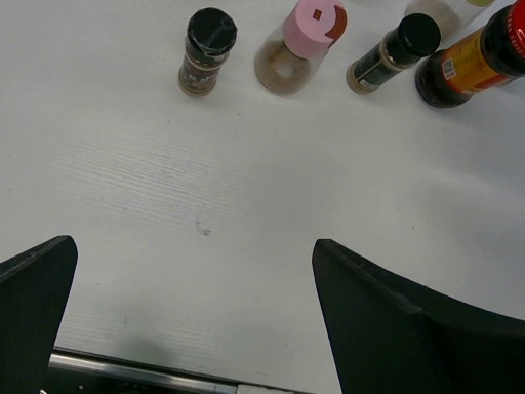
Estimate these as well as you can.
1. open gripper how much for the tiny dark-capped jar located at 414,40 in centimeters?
3.4 centimetres
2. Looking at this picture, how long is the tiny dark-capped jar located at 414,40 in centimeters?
10.5 centimetres
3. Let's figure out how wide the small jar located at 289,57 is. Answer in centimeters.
4.8 centimetres
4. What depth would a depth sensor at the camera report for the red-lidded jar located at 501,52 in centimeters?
34.7 centimetres
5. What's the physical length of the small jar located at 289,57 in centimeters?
11.4 centimetres
